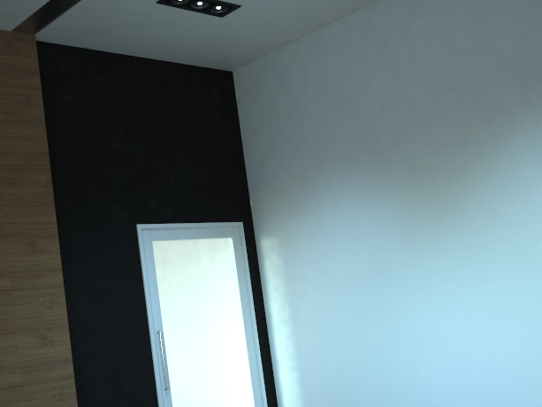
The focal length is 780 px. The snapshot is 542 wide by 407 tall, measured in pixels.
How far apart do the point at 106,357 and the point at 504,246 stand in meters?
3.32

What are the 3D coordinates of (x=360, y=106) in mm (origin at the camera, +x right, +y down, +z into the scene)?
(778, -840, 6811)

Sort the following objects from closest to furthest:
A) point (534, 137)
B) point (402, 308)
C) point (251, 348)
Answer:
point (534, 137), point (402, 308), point (251, 348)

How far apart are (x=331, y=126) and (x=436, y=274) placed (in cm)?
172

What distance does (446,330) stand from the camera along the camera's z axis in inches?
242

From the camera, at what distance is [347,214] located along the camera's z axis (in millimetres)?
6927

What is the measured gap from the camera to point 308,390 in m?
7.29

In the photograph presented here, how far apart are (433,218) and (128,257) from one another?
2621 mm

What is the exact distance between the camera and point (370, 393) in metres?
6.73

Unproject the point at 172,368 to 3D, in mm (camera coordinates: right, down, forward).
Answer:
(-862, 1454, 6926)

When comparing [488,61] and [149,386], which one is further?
[149,386]

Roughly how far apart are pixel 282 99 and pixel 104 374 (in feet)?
9.85

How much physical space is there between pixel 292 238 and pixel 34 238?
237cm

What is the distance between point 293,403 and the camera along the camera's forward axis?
7.43 meters

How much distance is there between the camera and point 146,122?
23.8ft

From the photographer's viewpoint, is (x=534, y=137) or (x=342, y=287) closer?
(x=534, y=137)

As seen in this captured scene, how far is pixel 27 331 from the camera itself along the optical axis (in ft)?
19.7

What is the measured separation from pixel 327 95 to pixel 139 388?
3040 millimetres

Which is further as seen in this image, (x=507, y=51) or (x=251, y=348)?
(x=251, y=348)

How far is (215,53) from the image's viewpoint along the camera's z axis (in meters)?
7.50

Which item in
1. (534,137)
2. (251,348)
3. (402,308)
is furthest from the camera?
(251,348)

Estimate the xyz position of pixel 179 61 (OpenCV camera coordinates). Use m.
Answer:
(-0.86, -1.34, 7.60)

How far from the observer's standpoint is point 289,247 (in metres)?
7.47
